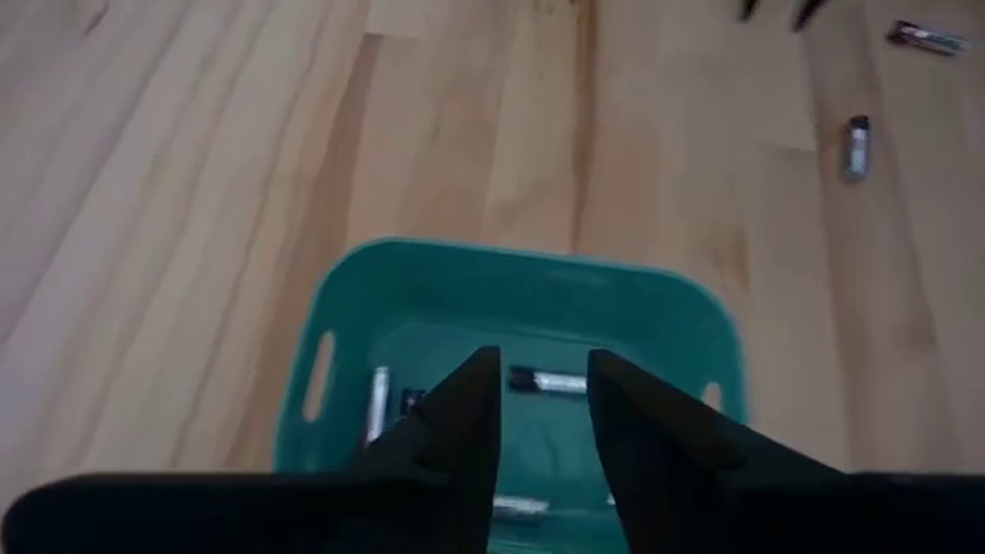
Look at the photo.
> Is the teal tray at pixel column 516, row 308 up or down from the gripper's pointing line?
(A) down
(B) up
A
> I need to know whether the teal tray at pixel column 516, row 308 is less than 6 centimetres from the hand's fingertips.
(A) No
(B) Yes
A
